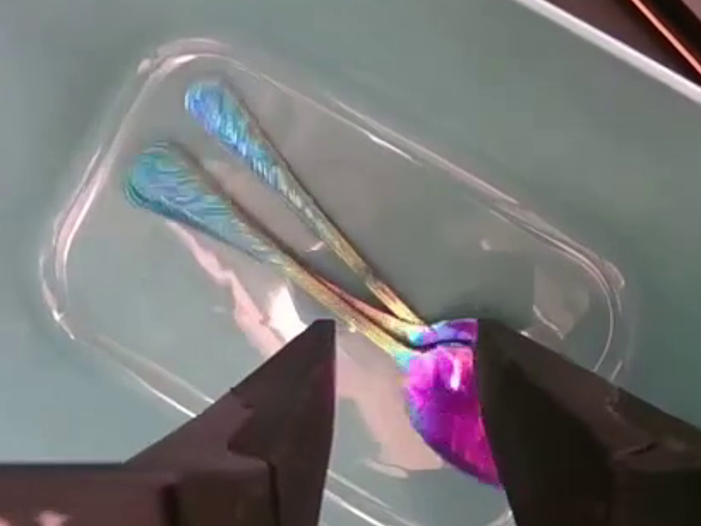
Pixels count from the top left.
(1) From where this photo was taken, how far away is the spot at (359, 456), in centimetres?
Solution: 24.0cm.
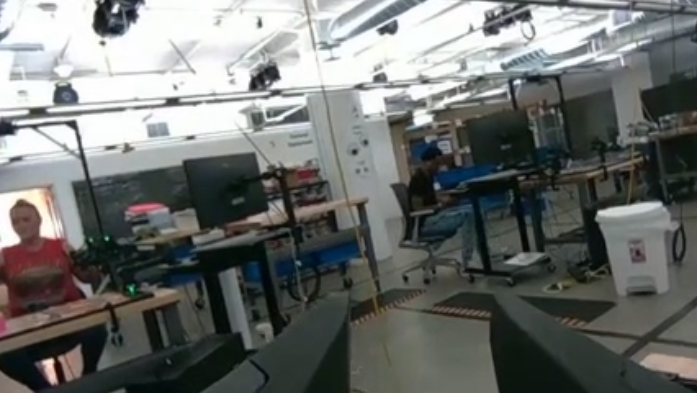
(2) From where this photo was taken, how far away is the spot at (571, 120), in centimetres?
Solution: 519.5cm.
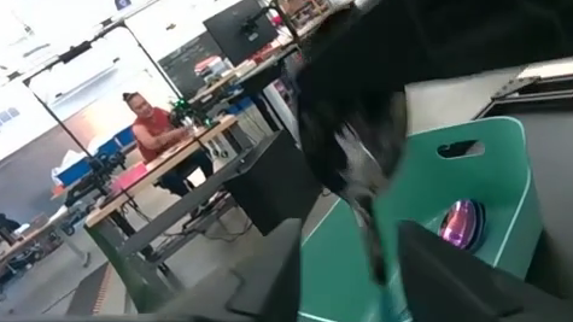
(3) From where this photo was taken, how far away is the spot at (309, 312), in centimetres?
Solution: 38.9cm.
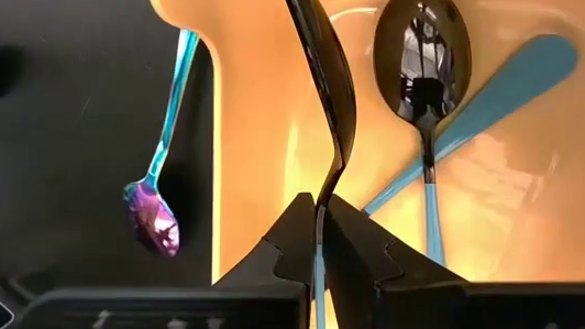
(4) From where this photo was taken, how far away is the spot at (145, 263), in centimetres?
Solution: 25.7cm.
